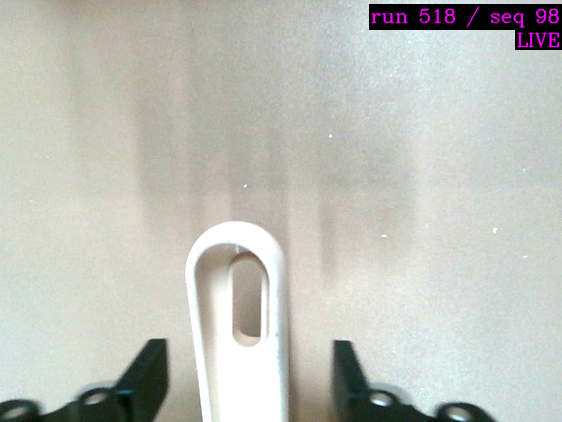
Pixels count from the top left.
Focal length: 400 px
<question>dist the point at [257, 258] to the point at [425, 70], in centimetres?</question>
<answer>roughly 13.8 cm</answer>
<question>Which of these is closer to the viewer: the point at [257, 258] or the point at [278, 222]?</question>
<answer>the point at [257, 258]</answer>
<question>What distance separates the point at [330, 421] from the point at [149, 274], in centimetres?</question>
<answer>roughly 12.9 cm</answer>
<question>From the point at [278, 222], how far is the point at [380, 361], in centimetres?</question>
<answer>roughly 9.0 cm</answer>
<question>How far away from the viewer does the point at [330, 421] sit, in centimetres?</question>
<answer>roughly 21.3 cm</answer>
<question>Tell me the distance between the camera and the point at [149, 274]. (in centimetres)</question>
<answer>roughly 23.0 cm</answer>
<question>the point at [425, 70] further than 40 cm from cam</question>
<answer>no</answer>
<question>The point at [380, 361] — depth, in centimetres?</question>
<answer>roughly 20.8 cm</answer>
